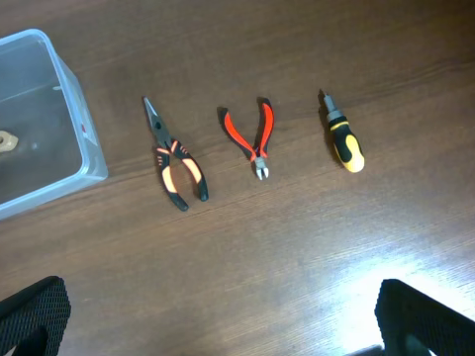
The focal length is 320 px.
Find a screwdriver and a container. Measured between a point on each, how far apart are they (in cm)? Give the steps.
Screwdriver: at (346, 142), depth: about 42.4 cm
Container: at (1, 87), depth: about 44.7 cm
Gap across the image: about 48.1 cm
Depth gap = 44.7 - 42.4 = 2.3 cm
Total distance = sqrt(gap across the image^2 + depth gap^2) = sqrt(48.1^2 + 2.3^2) = 48.2 cm
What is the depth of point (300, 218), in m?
0.437
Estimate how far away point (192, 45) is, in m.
0.472
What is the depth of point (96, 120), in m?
0.457
